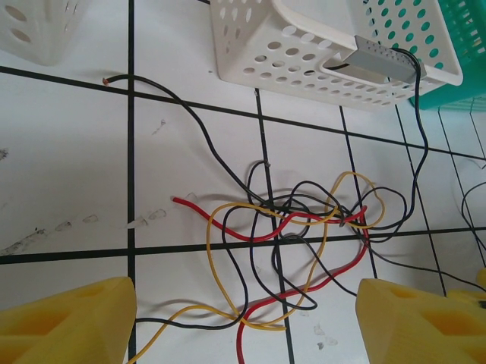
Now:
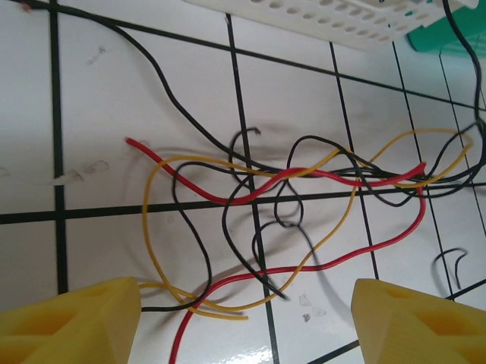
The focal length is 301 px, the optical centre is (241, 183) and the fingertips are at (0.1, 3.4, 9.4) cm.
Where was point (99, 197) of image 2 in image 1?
[158, 238]
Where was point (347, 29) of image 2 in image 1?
[354, 98]
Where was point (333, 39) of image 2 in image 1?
[343, 104]
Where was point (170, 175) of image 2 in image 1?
[210, 220]
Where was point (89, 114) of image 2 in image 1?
[154, 173]
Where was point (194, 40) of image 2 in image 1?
[230, 111]
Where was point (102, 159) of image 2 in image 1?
[161, 208]
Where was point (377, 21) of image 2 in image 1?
[379, 92]
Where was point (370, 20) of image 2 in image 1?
[374, 92]
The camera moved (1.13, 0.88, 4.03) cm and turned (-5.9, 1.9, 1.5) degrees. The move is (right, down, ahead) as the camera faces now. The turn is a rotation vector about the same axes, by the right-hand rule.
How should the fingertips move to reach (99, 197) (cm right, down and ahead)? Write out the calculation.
Same point in image 1: (158, 238)
Lens distortion: small
Corrected for the turn = (158, 238) rotated by (5.9, -1.9, -1.5) degrees = (149, 209)
Disparity in x = 149 - 99 = 50 px
Pixels from centre = 149 - 241 = -92 px
Depth = (focal length * move right - pixels from centre * move ahead) / disparity = (301 * 1.13 - (-92) * 4.03) / 50 = (340.13 - (-370.76)) / 50 = 710.89 / 50 = 14.2 cm
Right of the camera = (x - centre x) * depth / focal length = (99 - 241) * 14.2 / 301 = -6.7 cm
Down from the camera = (y - centre y) * depth / focal length = (197 - 183) * 14.2 / 301 = 0.7 cm
From the fingertips = (right, down, depth) - fingertips = (-6.7, 0.7, 14.2) - (0.1, 3.4, 9.4) = (-6.8, -2.7, 4.8) cm
Is that point where the fingertips would close? no
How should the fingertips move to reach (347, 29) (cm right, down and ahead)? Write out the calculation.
Same point in image 1: (354, 98)
Lens distortion: small
Corrected for the turn = (354, 98) rotated by (5.9, -1.9, -1.5) degrees = (344, 62)
Disparity in y = 62 - 29 = 33 px
Pixels from centre = 62 - 183 = -121 px
Depth = (focal length * move down - pixels from centre * move ahead) / disparity = (301 * 0.88 - (-121) * 4.03) / 33 = (264.88 - (-487.63)) / 33 = 752.51 / 33 = 22.8 cm
Right of the camera ≈ 8.1 cm
Down from the camera ≈ -11.8 cm
From the fingertips = (right, down, depth) - fingertips = (8.1, -11.8, 22.8) - (0.1, 3.4, 9.4) = (8.0, -15.2, 13.4) cm
Is that point where the fingertips would close? no
